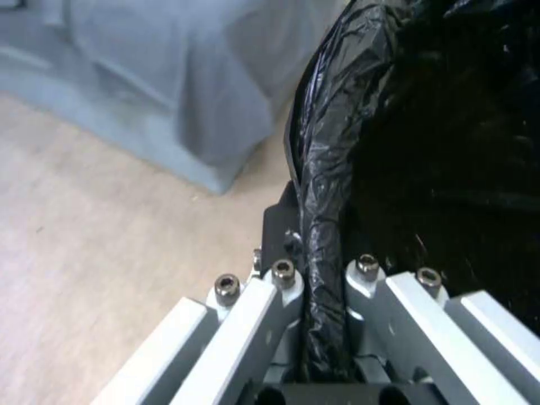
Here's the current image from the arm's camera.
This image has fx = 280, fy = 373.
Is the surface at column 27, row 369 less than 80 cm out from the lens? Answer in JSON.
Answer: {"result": true}
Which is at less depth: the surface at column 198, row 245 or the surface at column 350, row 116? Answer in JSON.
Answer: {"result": "surface at column 350, row 116"}
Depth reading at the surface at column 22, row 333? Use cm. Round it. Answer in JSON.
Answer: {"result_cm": 50}
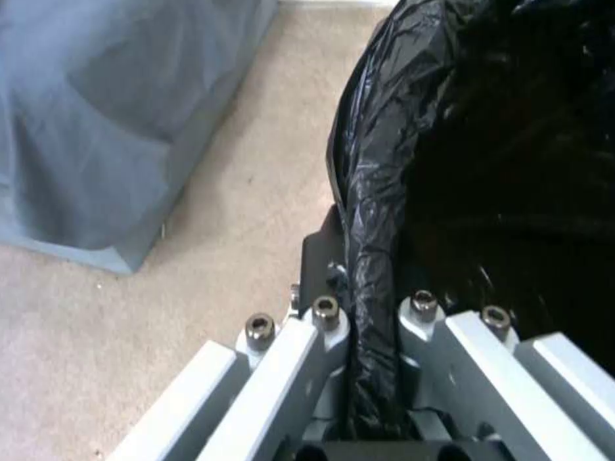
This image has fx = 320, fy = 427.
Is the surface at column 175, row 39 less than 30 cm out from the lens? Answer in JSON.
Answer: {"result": false}
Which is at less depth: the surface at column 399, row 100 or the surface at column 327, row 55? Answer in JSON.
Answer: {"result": "surface at column 399, row 100"}
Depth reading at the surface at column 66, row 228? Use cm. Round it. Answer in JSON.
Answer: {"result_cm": 40}
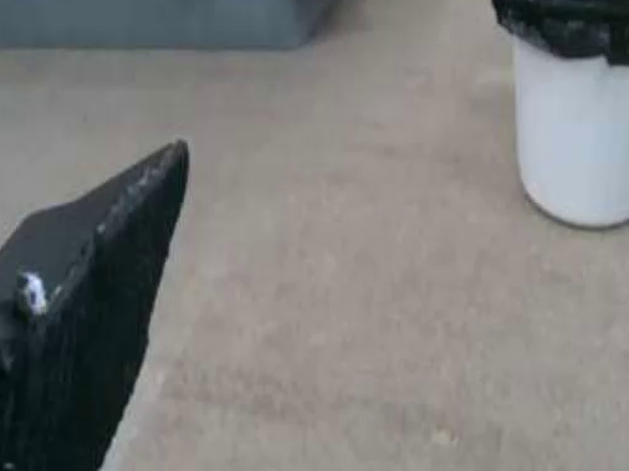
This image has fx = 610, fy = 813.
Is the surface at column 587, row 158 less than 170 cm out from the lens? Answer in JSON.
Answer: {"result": true}
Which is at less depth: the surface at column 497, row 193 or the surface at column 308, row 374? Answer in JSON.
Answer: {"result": "surface at column 308, row 374"}
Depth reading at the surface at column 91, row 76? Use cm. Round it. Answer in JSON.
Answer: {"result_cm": 137}
